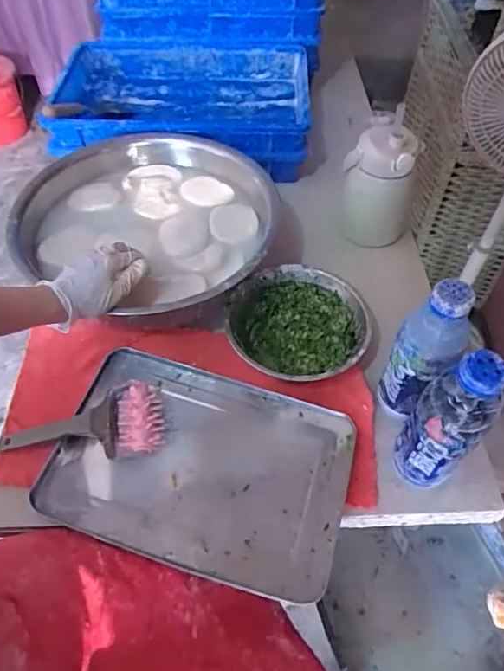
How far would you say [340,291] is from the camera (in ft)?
2.288

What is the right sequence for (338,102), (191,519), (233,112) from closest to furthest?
(191,519)
(233,112)
(338,102)

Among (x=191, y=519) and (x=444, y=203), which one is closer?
(x=191, y=519)

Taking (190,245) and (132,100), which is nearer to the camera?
(190,245)

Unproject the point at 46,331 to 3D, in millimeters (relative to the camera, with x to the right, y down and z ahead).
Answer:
(-290, -6, 697)

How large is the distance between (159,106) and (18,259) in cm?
53.4

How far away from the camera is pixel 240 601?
1.851 ft

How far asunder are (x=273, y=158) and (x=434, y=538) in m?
0.713

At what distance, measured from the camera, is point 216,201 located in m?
0.800

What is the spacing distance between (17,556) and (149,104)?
2.886 ft

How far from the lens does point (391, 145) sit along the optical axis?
0.718 m

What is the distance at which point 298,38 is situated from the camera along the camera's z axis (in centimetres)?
100.6

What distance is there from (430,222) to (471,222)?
0.348ft

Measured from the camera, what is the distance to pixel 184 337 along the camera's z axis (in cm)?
71.5

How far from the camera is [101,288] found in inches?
22.41

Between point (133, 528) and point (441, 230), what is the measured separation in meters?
1.215

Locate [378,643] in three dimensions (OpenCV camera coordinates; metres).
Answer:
(0.187, 0.457, 0.736)

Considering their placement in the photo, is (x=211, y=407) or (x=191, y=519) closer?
(x=191, y=519)

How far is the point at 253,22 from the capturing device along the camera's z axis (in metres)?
1.003

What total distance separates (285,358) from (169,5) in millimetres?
799

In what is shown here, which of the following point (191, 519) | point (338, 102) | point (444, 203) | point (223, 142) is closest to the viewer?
point (191, 519)

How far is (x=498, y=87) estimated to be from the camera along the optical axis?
0.812 metres

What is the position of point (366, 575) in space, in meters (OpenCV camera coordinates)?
(0.182, 0.380, 0.787)
